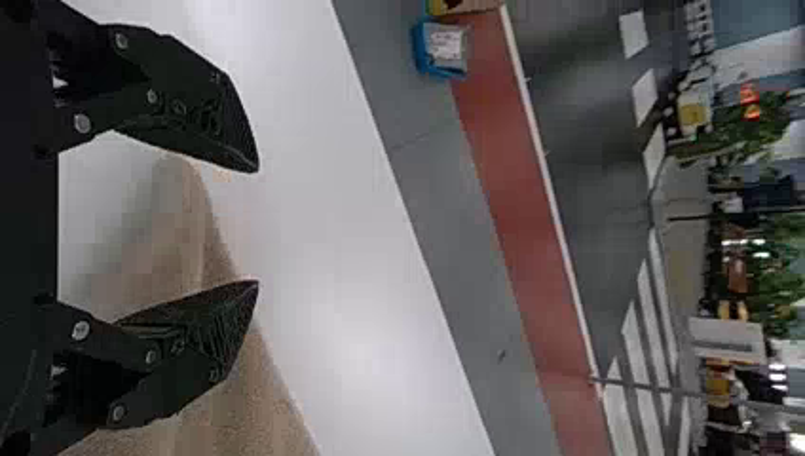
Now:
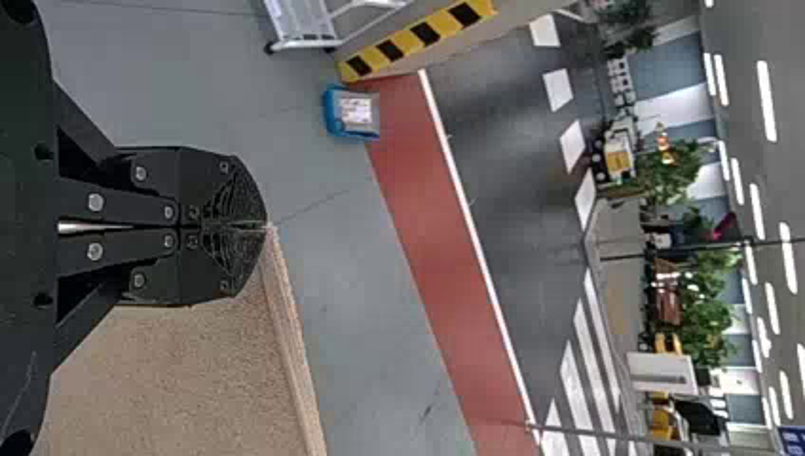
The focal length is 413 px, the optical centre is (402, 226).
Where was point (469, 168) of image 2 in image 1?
[545, 115]
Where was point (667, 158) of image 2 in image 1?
[752, 111]
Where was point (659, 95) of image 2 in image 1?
[743, 43]
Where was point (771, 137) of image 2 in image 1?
out of view
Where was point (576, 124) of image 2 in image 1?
[648, 74]
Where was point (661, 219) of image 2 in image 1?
[733, 181]
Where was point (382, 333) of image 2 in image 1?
[465, 276]
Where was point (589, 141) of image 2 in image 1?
[662, 93]
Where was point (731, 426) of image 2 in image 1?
[789, 401]
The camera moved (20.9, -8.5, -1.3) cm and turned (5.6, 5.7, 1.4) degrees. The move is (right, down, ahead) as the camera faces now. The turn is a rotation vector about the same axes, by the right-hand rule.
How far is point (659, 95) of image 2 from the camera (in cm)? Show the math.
Match in image 1: (743, 43)
Lens distortion: small
Without the rotation = (743, 43) rotated by (-5.6, -5.7, -1.4) degrees = (665, 93)
Disparity in x = 665 - 659 = 6 px, too small to triangulate
Estimated depth ≈ 1152.8 cm
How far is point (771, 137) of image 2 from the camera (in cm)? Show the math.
Match in image 1: out of view, so can't triangulate
Estimated depth ≈ 647.5 cm
